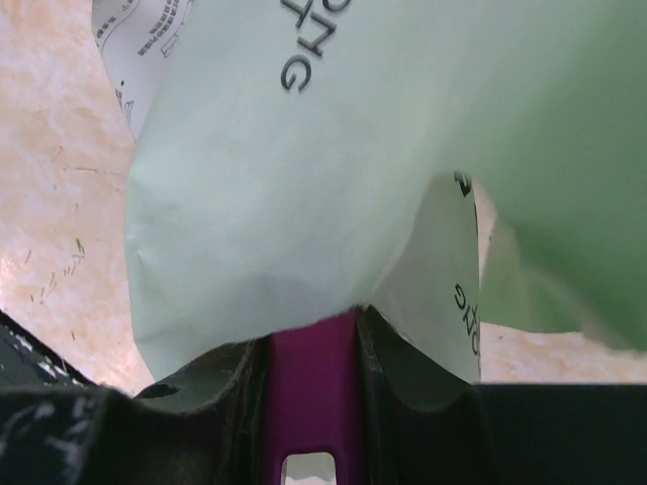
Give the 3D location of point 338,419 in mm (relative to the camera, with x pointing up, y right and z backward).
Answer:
(-39, 3, -95)

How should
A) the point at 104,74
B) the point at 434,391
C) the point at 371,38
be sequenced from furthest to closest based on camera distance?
the point at 104,74 > the point at 371,38 > the point at 434,391

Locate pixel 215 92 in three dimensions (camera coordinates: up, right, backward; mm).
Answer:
(35, -25, -104)

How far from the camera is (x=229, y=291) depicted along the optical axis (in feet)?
0.349

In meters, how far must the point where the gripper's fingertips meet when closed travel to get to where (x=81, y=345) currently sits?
0.295

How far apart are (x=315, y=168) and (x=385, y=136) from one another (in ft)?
0.058

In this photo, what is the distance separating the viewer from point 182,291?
11.0 cm

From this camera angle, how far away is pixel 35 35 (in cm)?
29.9

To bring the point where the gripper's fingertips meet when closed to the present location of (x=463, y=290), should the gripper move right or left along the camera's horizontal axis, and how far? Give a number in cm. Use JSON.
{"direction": "right", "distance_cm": 5.0}

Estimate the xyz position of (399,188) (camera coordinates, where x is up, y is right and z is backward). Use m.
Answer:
(0.013, 0.018, -0.103)

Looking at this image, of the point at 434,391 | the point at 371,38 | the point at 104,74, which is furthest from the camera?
the point at 104,74

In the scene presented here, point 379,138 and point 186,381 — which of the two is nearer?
point 186,381

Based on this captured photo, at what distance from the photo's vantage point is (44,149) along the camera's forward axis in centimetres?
32.0

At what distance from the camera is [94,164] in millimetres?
319

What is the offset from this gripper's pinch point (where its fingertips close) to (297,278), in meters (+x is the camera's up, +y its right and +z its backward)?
(0.013, -0.005, 0.044)

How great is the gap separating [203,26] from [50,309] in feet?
1.091

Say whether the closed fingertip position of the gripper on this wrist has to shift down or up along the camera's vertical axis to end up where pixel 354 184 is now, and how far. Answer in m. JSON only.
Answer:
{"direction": "up", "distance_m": 0.035}

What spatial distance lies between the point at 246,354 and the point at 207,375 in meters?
0.013

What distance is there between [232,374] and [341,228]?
0.041m

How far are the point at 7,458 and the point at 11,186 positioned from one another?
1.218 ft

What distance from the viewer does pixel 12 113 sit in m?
0.315

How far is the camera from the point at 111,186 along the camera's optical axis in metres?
0.321

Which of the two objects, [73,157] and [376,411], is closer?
[376,411]

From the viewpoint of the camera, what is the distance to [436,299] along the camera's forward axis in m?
0.143

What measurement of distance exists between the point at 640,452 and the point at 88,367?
40.8 centimetres

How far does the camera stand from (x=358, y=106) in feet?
0.328

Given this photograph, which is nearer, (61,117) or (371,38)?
(371,38)
